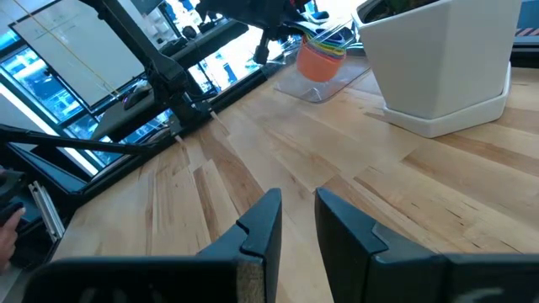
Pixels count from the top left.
The orange cup — how much sideways and how much up or down to line up (m)? No need to be exact.
0.06 to the right, 0.03 up
Teleop check — nudging the hand 0.2 m forward, would it still be short of the orange cup?
yes
